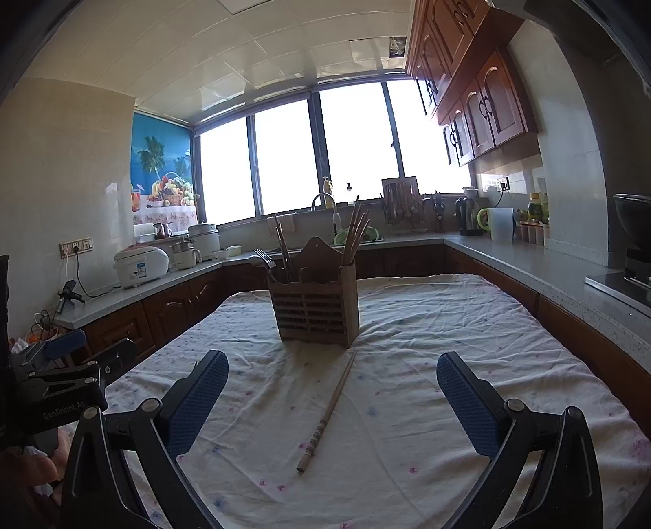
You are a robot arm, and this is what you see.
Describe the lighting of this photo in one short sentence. Bright daylight overexposes the windows, leaving the rest of the kitchen fairly dim.
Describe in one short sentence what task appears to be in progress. Two grippers seem to be tidying utensils on a table, perhaps putting a loose stick into a holder.
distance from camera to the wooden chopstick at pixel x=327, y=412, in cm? 25.4
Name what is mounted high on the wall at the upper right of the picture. Brown wooden cabinets
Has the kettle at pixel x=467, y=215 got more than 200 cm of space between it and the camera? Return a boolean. false
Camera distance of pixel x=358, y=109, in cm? 195.6
